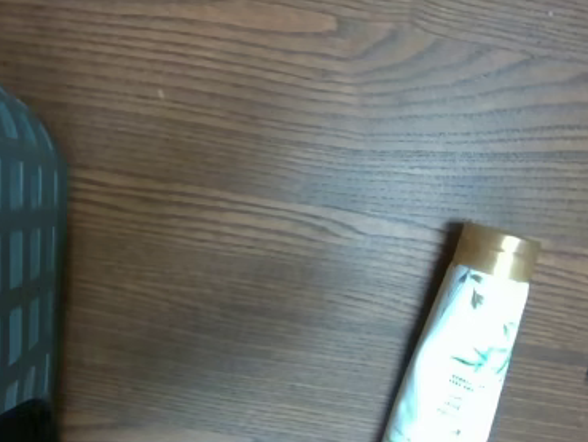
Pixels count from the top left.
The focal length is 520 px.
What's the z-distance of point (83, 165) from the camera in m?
0.339

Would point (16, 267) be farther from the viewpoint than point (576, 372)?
no

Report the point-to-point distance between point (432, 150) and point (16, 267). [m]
0.251

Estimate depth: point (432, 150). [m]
0.339

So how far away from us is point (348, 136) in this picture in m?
0.339

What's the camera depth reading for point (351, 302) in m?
0.342

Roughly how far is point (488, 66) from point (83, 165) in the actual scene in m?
0.270

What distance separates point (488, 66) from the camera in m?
0.338

